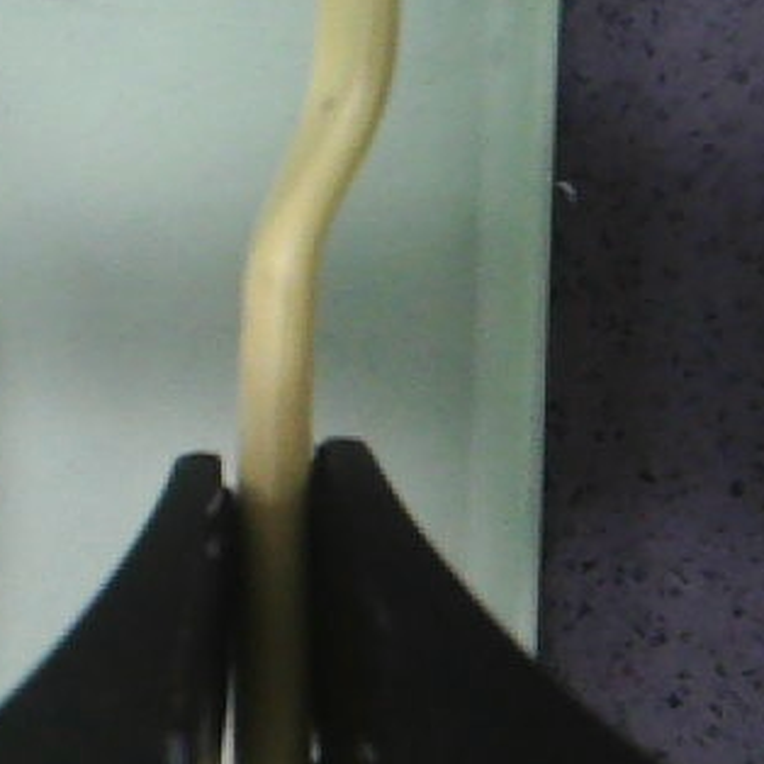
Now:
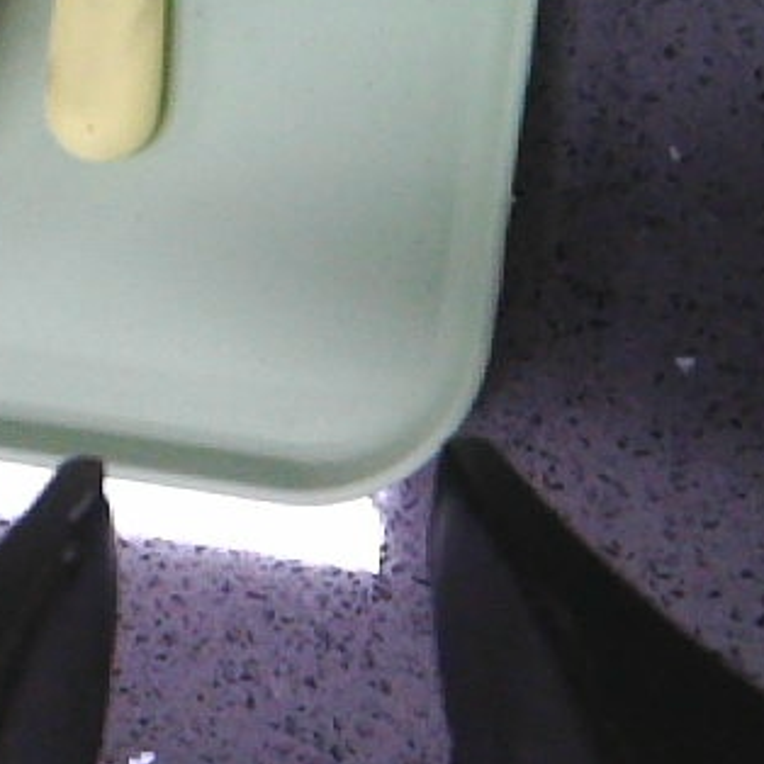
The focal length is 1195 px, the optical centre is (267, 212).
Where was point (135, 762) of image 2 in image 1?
out of view
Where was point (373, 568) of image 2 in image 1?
out of view
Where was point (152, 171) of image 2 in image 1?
out of view
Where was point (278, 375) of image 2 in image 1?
out of view
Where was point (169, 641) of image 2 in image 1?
out of view
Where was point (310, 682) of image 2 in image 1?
out of view
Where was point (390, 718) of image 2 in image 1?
out of view
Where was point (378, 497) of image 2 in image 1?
out of view
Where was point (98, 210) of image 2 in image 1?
out of view
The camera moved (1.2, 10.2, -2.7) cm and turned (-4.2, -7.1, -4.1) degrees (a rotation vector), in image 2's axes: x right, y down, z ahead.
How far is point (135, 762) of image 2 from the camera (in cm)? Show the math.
Same point in image 1: out of view, so can't triangulate
Depth by eye ≈ 23.6 cm
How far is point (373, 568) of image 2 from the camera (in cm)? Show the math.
Same point in image 1: out of view, so can't triangulate
Depth by eye ≈ 22.9 cm
